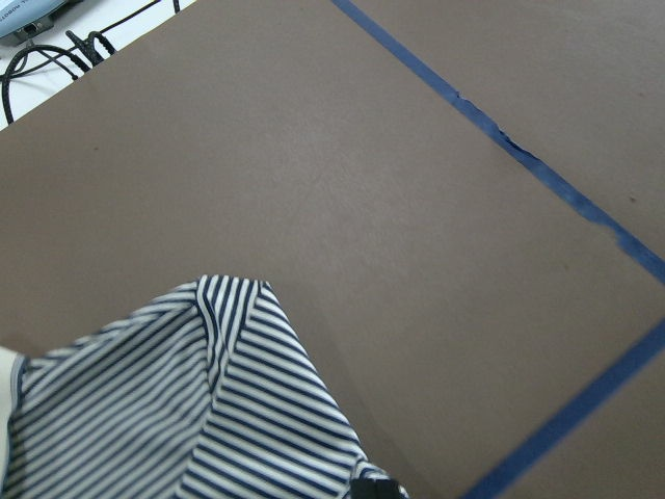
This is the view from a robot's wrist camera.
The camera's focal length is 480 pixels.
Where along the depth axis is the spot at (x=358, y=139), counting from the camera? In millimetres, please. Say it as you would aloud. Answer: Three hundred seventeen millimetres.
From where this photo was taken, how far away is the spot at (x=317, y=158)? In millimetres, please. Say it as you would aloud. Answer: Three hundred sixteen millimetres.
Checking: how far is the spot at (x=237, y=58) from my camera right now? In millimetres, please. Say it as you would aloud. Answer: Three hundred sixty-nine millimetres.
